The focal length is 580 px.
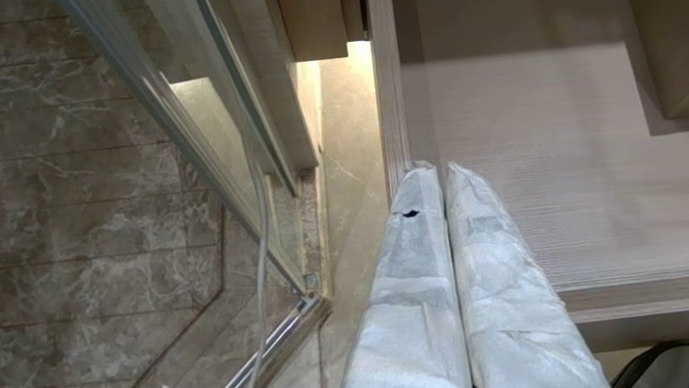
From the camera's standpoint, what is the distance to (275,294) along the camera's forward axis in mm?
250

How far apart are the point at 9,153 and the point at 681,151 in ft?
0.946

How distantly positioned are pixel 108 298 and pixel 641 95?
231 mm

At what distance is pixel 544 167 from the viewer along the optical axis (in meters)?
0.197

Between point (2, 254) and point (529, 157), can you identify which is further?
point (2, 254)

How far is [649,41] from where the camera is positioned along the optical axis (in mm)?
205

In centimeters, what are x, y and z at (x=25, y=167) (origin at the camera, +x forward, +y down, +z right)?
(27.9, -1.2, -14.7)

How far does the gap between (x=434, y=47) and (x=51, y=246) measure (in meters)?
0.188

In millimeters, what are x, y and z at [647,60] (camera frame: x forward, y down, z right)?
(208, -50, 113)

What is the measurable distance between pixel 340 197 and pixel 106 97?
0.410ft

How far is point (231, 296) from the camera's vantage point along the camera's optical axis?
25.3cm

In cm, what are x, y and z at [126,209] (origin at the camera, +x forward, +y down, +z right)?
(27.0, 0.7, -9.8)

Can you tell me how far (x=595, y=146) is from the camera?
199 millimetres

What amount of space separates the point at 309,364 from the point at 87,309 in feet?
0.324

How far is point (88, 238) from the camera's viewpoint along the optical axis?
0.266 metres

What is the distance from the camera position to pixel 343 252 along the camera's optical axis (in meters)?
0.256

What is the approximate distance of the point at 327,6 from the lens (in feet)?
0.674

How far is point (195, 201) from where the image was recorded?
269 millimetres

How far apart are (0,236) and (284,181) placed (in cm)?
13.0

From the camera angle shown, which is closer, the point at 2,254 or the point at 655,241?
the point at 655,241
